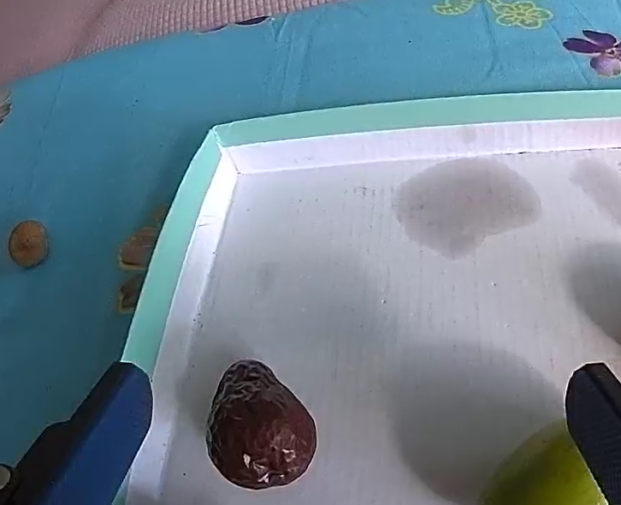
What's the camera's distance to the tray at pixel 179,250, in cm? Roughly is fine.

about 21 centimetres

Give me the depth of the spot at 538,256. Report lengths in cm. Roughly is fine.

about 19 centimetres

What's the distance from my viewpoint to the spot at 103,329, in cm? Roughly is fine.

about 23 centimetres

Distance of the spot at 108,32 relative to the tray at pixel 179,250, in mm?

about 370 millimetres

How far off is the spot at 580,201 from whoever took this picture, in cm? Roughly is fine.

about 20 centimetres

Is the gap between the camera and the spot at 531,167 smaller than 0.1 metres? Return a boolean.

false

